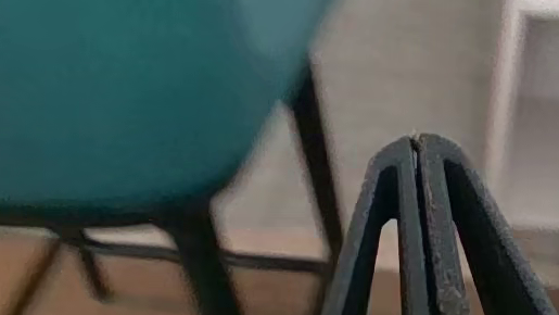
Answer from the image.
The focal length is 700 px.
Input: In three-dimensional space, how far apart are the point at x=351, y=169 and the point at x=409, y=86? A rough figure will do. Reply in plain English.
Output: Straight-line distance, the point at x=351, y=169 to the point at x=409, y=86: 0.30 m.
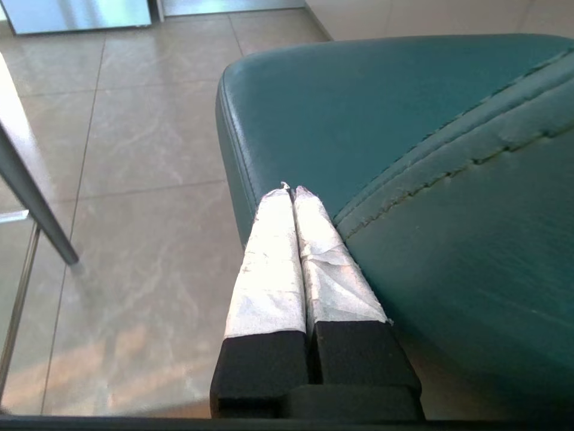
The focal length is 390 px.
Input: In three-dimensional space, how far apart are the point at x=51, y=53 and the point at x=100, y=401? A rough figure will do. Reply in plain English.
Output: Straight-line distance, the point at x=51, y=53 to the point at x=100, y=401: 1.66 m.
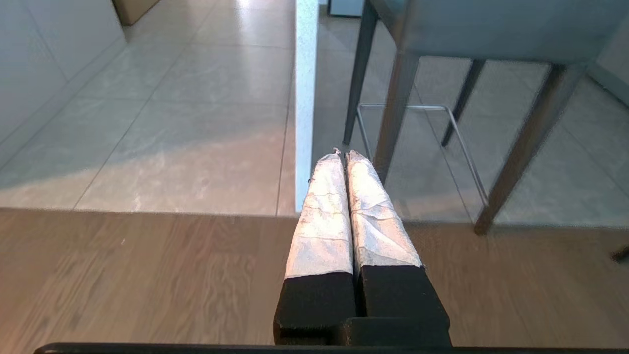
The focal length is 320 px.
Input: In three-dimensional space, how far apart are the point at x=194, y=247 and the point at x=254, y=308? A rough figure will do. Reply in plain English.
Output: Straight-line distance, the point at x=194, y=247 to the point at x=254, y=308: 0.25 m.
